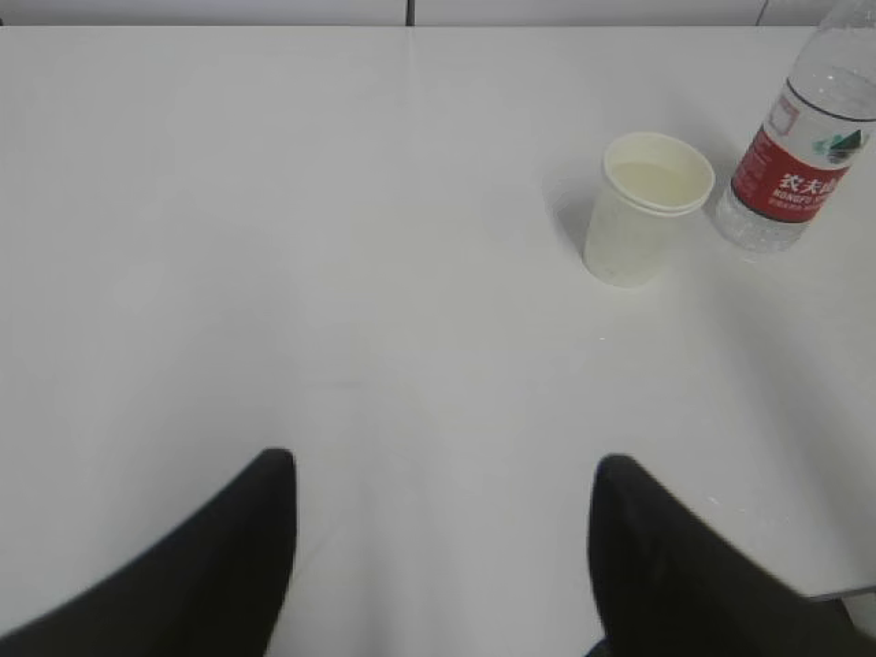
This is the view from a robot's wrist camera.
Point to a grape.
I don't see the grape anywhere in the frame.
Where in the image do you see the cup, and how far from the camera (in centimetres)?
(643, 210), 40 cm
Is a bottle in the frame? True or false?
True
